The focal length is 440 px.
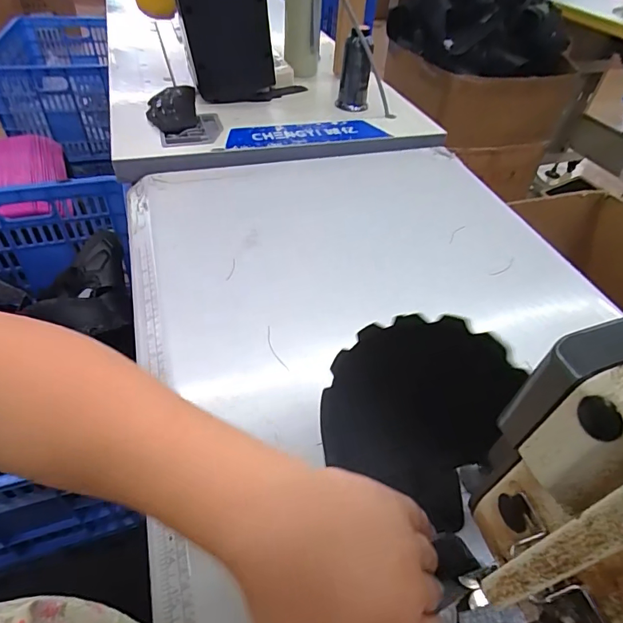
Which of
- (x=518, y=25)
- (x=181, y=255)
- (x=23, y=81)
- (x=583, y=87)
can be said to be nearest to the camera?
(x=181, y=255)

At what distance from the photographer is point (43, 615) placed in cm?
38.0

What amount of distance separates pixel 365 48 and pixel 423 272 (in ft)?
1.47

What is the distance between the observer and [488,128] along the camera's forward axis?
60.39 inches

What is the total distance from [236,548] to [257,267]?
355 mm

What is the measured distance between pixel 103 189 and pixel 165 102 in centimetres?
22.8

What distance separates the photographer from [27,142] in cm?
115.0

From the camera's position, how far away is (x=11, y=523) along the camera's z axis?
1.918 ft

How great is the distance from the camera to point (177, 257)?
1.630 ft

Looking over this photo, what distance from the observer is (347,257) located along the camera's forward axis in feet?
1.76

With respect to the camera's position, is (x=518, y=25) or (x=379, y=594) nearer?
(x=379, y=594)

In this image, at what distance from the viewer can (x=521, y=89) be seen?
1445 millimetres

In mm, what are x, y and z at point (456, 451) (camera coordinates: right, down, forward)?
(102, 98, 306)

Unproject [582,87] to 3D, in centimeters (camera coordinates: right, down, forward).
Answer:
(125.3, -103.6, 201.7)

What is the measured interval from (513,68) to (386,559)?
1.75 metres

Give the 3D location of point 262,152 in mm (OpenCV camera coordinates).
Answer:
(-73, -239, 652)

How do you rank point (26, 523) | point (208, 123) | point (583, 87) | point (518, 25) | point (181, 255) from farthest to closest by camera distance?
point (583, 87), point (518, 25), point (208, 123), point (26, 523), point (181, 255)

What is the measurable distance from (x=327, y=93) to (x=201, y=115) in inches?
10.87

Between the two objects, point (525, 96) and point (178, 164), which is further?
point (525, 96)

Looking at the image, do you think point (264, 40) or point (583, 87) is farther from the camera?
point (583, 87)

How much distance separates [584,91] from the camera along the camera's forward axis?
2054 mm

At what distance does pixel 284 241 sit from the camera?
1.755ft

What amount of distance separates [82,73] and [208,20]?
85.3 centimetres
